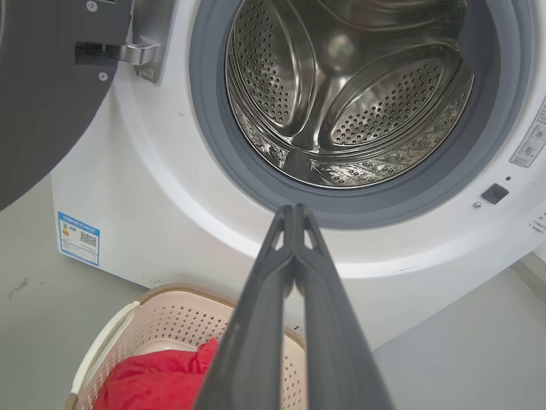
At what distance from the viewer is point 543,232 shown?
30.4 cm

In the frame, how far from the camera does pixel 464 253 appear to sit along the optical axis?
345 mm

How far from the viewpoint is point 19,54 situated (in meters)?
0.198

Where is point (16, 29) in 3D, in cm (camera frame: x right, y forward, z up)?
(-17.1, 18.6, 11.6)

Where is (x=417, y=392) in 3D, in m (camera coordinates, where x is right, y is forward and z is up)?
(0.341, 0.631, -0.446)

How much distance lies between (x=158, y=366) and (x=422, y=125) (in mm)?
709

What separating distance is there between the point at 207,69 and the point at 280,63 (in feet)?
1.338

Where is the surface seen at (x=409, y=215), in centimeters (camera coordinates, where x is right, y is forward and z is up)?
(17.7, 35.0, -1.4)

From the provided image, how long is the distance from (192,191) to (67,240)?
0.264 meters

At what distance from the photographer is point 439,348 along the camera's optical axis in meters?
0.760

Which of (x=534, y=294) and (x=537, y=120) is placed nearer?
(x=537, y=120)

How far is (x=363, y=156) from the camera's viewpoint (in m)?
0.705

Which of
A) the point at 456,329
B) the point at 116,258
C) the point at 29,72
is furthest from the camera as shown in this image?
the point at 456,329

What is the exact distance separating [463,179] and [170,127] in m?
0.352

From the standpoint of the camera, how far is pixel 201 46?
0.278m

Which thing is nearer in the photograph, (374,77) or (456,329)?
(374,77)

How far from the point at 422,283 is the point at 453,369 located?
54.3cm

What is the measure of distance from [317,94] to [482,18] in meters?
0.451

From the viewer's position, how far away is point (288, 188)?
41.2cm

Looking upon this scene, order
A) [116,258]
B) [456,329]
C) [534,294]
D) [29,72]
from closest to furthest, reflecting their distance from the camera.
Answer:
1. [29,72]
2. [116,258]
3. [456,329]
4. [534,294]

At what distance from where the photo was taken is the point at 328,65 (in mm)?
616

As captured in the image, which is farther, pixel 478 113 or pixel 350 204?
pixel 350 204

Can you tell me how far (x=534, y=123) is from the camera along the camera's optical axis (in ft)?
0.829
